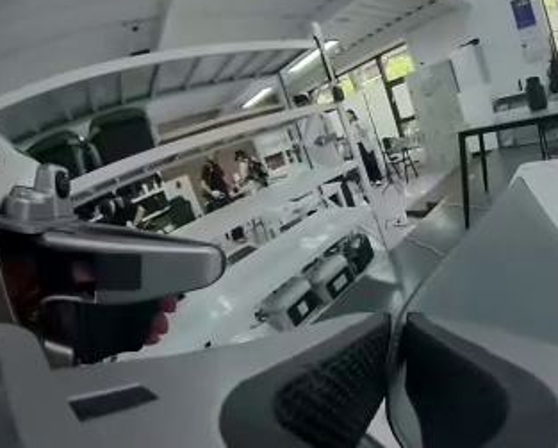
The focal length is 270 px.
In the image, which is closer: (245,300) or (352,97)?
(245,300)

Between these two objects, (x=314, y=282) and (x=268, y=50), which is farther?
(x=314, y=282)

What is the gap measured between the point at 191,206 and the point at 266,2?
412.2 centimetres

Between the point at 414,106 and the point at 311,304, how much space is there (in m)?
3.838

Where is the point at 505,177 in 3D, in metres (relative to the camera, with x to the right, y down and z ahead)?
(2.273, -0.426, 2.066)

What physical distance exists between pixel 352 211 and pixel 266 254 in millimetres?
698

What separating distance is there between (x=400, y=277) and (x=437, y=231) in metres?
0.607

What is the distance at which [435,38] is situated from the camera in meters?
3.287

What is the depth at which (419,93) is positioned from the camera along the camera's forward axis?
3.737 meters

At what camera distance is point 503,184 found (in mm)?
1961

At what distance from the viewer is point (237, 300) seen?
154.4 cm

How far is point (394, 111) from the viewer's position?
4.892 metres

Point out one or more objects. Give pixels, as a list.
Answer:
- raised grey cover (521,259)

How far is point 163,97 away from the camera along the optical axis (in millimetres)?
1808

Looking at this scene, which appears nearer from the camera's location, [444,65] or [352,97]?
[444,65]

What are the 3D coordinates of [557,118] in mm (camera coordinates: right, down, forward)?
(1397, -530, 814)

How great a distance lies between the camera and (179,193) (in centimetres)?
577.7

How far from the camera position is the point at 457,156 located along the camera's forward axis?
367.8 centimetres
